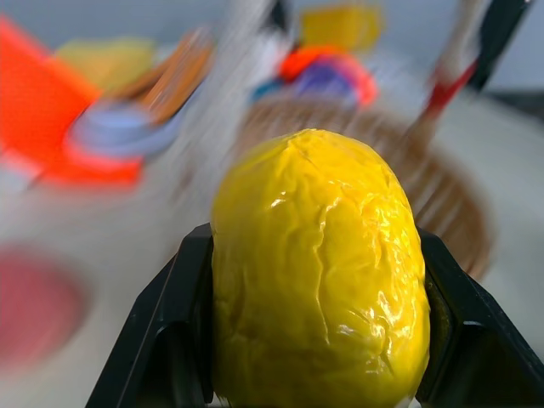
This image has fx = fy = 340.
Query: What's the distance from my viewpoint to the glossy yellow lemon located at (319,271)?
Result: Its depth is about 0.056 meters.
Query: Which object has the greater depth, point (456,200) or point (354,262)?
Result: Point (456,200), I'd say.
Query: Report the depth value at point (250,376).
Result: 0.059 meters or so.
Query: Point (98,144) and point (311,292): which one is nearer to the camera?
Result: point (311,292)
Query: what's the real distance the glossy yellow lemon located at (319,271) to point (171,65)
Result: The distance is about 0.392 meters.
Query: Next: point (27,151) or point (171,65), which is closer to the camera?
Result: Point (27,151) is closer to the camera.
Query: how far between point (456,200) and point (98,144)
Result: It comes to 0.301 meters.
